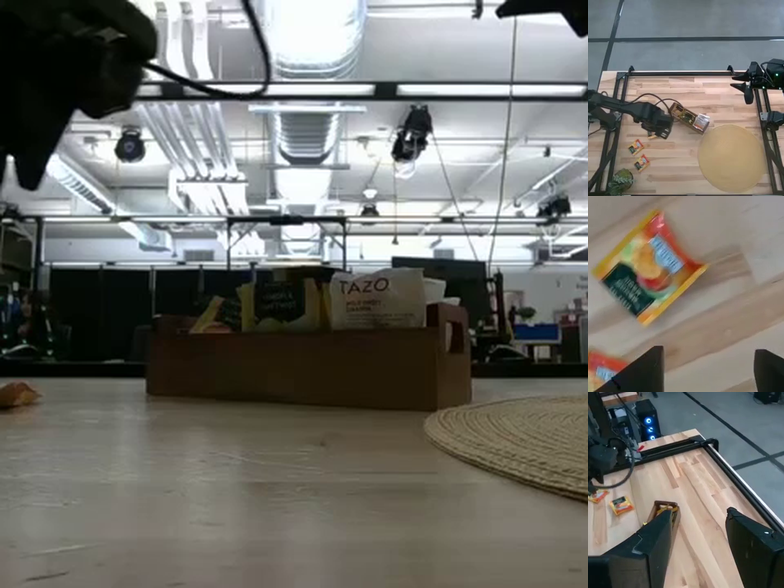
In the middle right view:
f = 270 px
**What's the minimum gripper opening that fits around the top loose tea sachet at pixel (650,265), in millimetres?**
68 millimetres

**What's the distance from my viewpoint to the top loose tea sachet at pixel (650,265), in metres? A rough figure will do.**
0.21 metres

